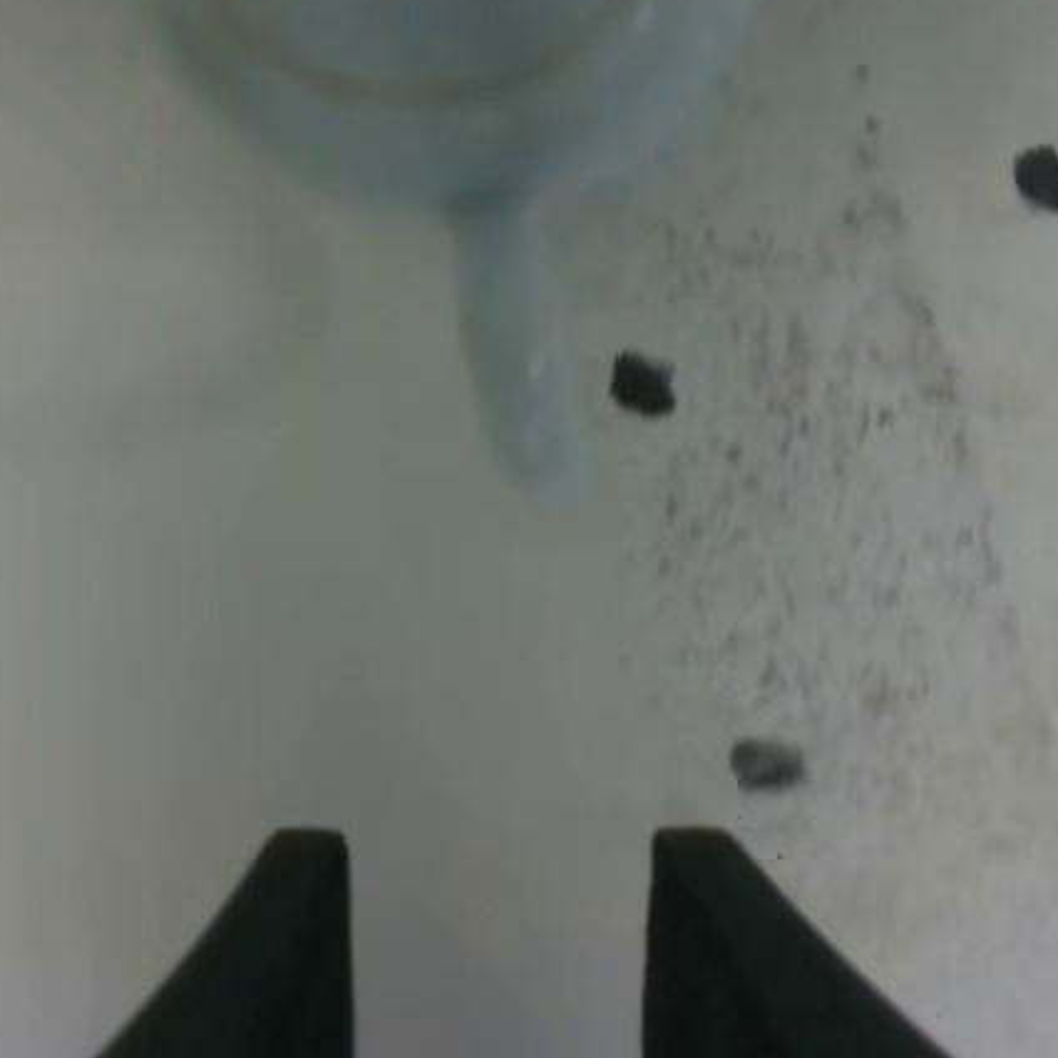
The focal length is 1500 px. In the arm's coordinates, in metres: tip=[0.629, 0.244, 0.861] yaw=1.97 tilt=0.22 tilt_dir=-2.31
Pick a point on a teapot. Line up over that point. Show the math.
Teapot: pixel (460, 53)
Spot straight below the gripper: (559, 569)
Offset right in the picture ≈ -0.014 m
Offset up in the picture ≈ 0.074 m
Picture right, in the arm's axes = (cos(yaw), sin(yaw)) = (cos(1.97), sin(1.97)) = (-0.389, 0.921)
Picture up, in the arm's axes = (-sin(yaw), cos(yaw)) = (-0.921, -0.389)
Move = offset right · picture right + offset up · picture up = -0.014 · (-0.389, 0.921) + 0.074 · (-0.921, -0.389) = (-0.063, -0.042) m
Target = tip + move = (0.629, 0.244) + (-0.063, -0.042) = (0.566, 0.202) m
Length of the move = √((-0.063)² + (-0.042)²) = 0.076 m
Lined up before moving (within 0.02 m)? 0.076 ≥ 0.02, so no
